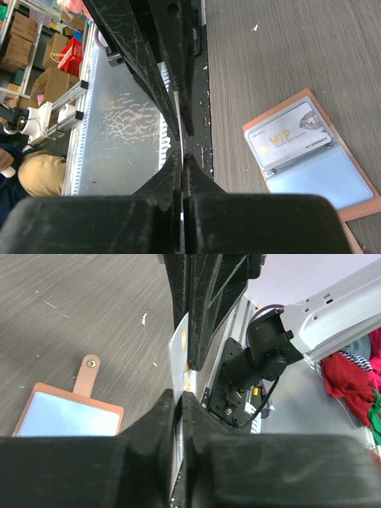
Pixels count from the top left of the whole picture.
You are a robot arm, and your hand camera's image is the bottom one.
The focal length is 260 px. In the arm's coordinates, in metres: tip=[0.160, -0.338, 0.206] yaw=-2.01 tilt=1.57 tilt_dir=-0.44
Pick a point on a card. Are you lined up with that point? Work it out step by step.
Card: at (178, 354)
Where the gripper would land if lowered straight down: (85, 479)
Error right in the image ≈ -0.016 m (measured in the arm's xy plane; from this camera angle, the point appears right of the landing spot)
Error up in the image ≈ 0.005 m
Image right, in the arm's axes = (cos(yaw), sin(yaw)) = (cos(-2.01), sin(-2.01)) = (-0.425, -0.905)
Image up, in the arm's axes = (-sin(yaw), cos(yaw)) = (0.905, -0.425)
Move = error right * image right + error up * image up = -0.016 * (-0.425, -0.905) + 0.005 * (0.905, -0.425) = (0.011, 0.012) m
New position = tip + move = (0.160, -0.338) + (0.011, 0.012) = (0.171, -0.326) m
Length of the move = sqrt(0.011^2 + 0.012^2) = 0.016 m
Lined up (within 0.02 m)? 0.016 < 0.02, so yes
